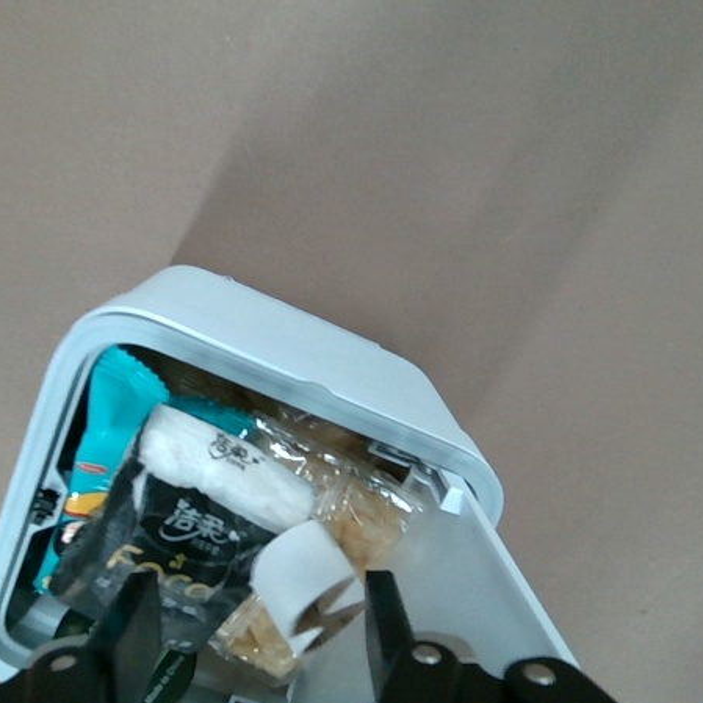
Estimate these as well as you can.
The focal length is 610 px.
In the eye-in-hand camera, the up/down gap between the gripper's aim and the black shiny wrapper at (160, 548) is 0.4 in up.
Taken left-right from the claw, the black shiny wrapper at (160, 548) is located 1.1 in left.
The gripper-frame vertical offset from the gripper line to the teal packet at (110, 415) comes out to 1.8 in up.
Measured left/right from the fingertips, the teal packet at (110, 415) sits 1.9 in left.
